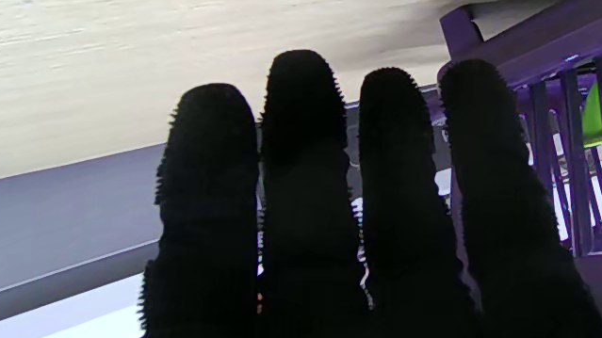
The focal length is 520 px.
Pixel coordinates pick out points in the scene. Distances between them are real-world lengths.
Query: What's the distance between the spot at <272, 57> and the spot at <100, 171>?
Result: approx. 31.6 cm
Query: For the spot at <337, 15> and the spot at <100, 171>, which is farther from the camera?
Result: the spot at <100, 171>
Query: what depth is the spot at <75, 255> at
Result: approx. 55.9 cm
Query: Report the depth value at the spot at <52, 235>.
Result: approx. 55.8 cm
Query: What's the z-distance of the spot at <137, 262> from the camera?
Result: approx. 56.3 cm
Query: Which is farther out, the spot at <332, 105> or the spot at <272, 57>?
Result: the spot at <272, 57>
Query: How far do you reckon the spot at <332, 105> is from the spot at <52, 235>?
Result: approx. 51.4 cm
